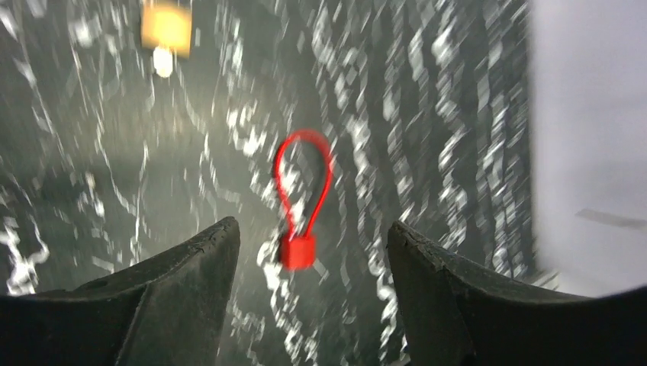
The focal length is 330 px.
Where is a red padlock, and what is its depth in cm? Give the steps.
Location: (297, 248)
Edge pixels: (281, 252), (315, 252)
Size in pixels = 315 - 281 = 34 px
True size: about 3.6 cm
Distance from the camera = focal length * true size / size in pixels = 330 * 3.6 / 34 = 34.9 cm
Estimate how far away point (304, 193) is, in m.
0.35
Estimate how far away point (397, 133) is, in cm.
41.8
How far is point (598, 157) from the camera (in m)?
0.55
